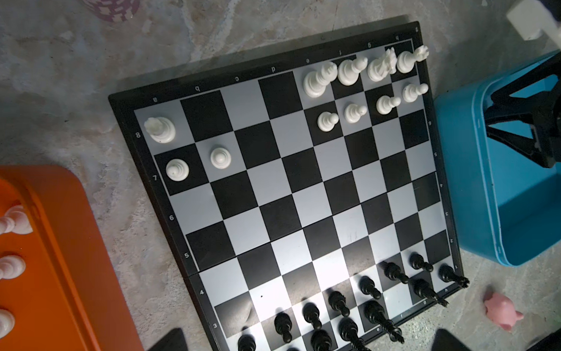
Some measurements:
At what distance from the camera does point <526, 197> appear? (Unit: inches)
It's 12.0 in away.
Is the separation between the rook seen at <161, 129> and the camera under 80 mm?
No
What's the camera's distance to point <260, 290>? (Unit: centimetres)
It's 23.1 cm away.
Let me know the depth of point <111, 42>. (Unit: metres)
Close to 0.217 m.
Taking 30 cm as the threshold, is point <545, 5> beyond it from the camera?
No
